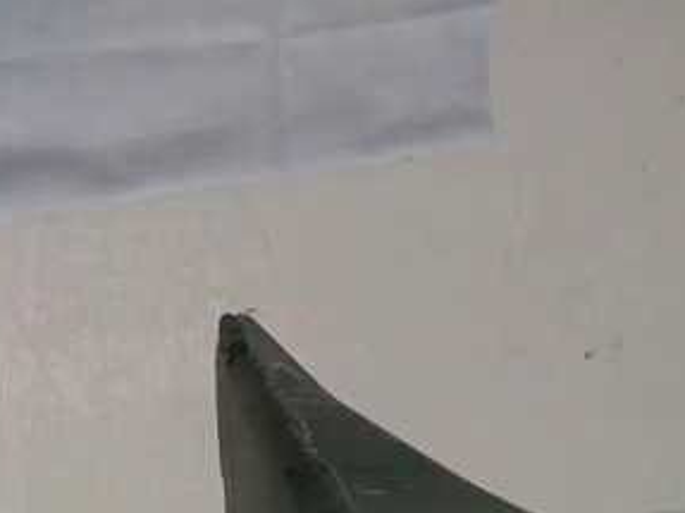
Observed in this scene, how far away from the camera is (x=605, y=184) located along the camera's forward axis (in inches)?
12.36

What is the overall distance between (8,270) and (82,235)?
0.018 meters

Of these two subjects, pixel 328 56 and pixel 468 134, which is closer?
pixel 328 56

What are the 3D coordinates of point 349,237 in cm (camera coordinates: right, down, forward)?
(0.0, -0.5, 26.7)

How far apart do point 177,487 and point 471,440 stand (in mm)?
97

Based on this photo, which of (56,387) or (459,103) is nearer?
(56,387)

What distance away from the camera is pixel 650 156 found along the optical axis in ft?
1.050

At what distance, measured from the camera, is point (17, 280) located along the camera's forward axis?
21.7 cm

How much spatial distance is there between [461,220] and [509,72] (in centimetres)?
4.0

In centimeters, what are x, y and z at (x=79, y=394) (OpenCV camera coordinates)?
(-6.2, 3.3, 23.7)

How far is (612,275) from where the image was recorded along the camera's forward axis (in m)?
0.329

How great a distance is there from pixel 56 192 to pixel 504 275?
13.9 centimetres

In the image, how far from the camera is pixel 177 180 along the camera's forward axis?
231mm

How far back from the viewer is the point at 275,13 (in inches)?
9.07

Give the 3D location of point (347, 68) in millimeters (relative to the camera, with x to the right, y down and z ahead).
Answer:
(0, -45, 247)

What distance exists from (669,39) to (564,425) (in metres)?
0.120

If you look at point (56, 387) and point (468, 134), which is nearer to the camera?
point (56, 387)

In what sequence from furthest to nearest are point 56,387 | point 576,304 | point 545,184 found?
point 576,304 > point 545,184 > point 56,387

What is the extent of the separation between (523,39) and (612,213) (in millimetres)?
68

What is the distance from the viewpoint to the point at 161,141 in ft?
0.739

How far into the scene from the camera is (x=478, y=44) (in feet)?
0.879

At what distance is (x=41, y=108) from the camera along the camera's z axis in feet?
0.676

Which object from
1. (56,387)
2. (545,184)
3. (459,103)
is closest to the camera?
(56,387)
